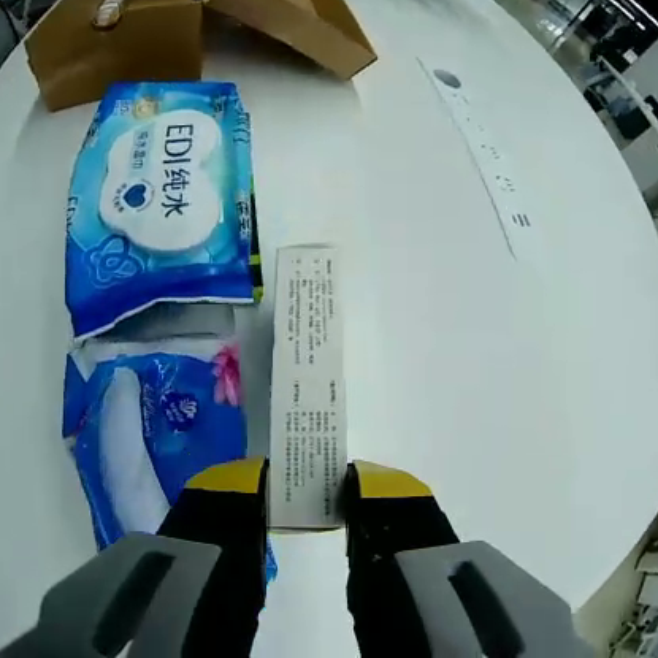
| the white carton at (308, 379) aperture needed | 2.7 cm |
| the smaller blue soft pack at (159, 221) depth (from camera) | 16.4 cm |
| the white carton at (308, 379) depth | 12.6 cm |
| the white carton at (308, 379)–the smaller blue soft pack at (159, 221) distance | 11.5 cm |
